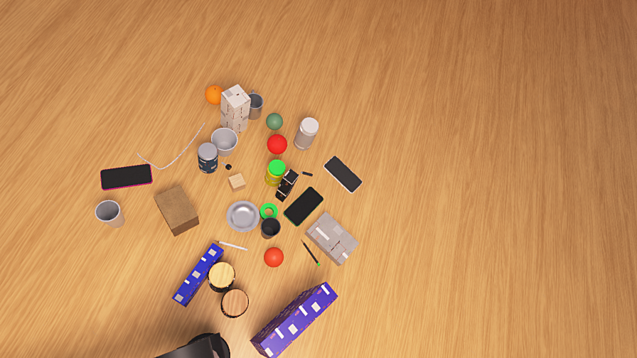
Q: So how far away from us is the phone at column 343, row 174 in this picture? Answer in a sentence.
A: The camera is separated from the phone at column 343, row 174 by 1.41m.
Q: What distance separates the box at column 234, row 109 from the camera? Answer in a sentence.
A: The box at column 234, row 109 has a depth from the camera of 1.18m.
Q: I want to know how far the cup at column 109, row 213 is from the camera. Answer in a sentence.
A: The depth of the cup at column 109, row 213 is 1.12m.
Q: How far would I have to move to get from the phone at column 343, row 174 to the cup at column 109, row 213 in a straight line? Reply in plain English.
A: Straight-line distance, the phone at column 343, row 174 to the cup at column 109, row 213: 0.81m.
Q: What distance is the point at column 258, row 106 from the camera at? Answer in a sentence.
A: From the lens, the point at column 258, row 106 is about 1.42m away.
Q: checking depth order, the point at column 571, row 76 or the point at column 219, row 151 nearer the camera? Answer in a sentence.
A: Comparing the point at column 571, row 76 and the point at column 219, row 151, the smaller distance from the camera belongs to the point at column 219, row 151.
